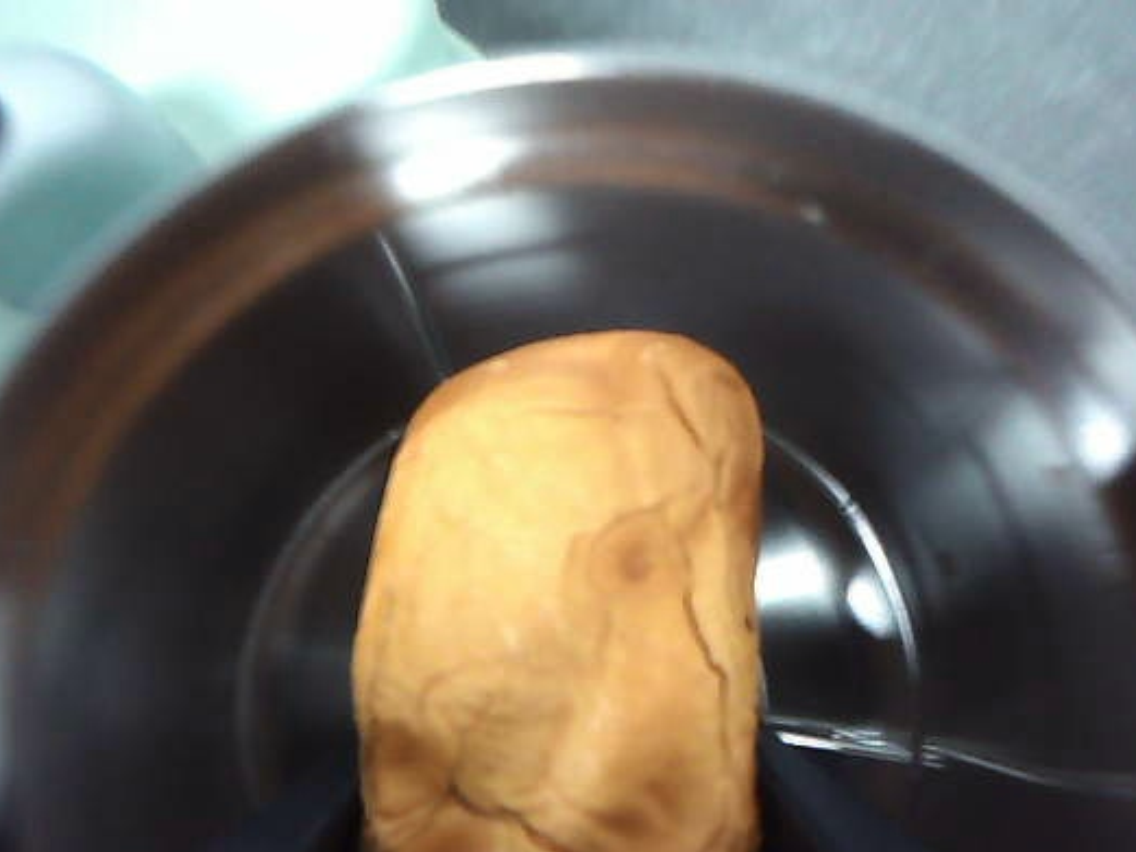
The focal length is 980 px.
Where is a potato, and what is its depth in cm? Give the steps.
Location: (559, 700)
Edges: (354, 688), (762, 688)
Size in the image = 762 - 354 = 408 px
True size ~ 4.2 cm
Distance = focal length * true size / size in the image = 980 * 4.2 / 408 = 10.1 cm
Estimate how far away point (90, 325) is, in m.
0.11
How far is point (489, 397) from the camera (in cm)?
11.0
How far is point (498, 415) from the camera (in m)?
0.11
